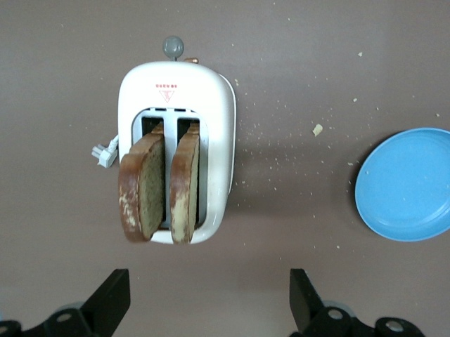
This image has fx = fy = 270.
Given the blue plate at (402, 192) and the brown-crusted bread slice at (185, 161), which one is farther from the end-effector's fingertips? The blue plate
From the camera's view, to reach the blue plate at (402, 192), which way must the grey lever knob travel horizontally? Right
Picture-wise, does getting the brown-crusted bread slice to the grey lever knob require moving it down or up? Up
to bring the grey lever knob to the blue plate at (402, 192), closer to camera or farther from camera? Farther
